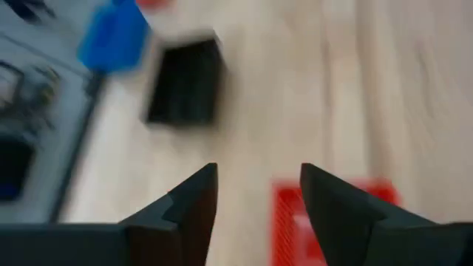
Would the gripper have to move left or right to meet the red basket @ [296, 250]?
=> right
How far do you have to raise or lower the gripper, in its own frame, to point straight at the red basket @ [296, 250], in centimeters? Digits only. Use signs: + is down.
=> 16.5
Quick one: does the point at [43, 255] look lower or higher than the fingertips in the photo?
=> lower
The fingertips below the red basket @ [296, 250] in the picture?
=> no
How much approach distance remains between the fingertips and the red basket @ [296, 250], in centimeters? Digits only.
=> 11.7
